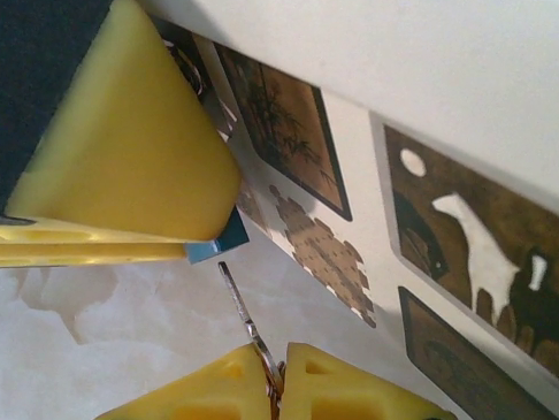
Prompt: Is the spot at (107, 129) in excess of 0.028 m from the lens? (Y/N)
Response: Y.

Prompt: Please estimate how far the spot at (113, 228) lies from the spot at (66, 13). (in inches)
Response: Straight line: 1.2 in.

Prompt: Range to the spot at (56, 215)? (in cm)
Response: Somewhere near 5.6 cm.

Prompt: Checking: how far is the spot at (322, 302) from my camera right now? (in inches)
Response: About 5.7 in from the camera.

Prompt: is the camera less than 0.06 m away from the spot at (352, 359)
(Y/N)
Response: N.

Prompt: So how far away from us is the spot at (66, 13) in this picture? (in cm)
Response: Around 5.9 cm.

